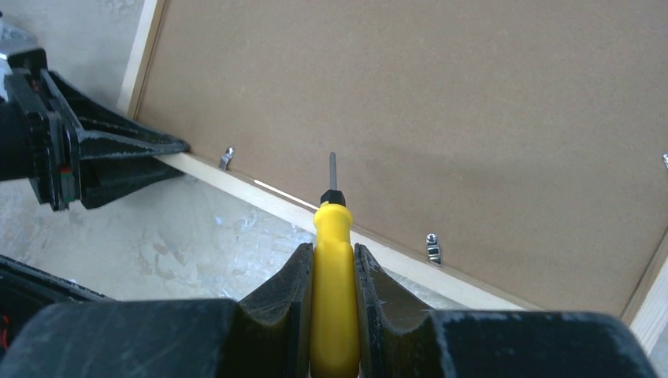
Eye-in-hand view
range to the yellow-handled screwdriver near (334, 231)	140 mm
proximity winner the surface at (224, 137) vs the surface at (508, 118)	The surface at (508, 118)
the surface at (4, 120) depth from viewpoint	224 mm
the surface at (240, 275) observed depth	298 mm
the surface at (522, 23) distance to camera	215 mm
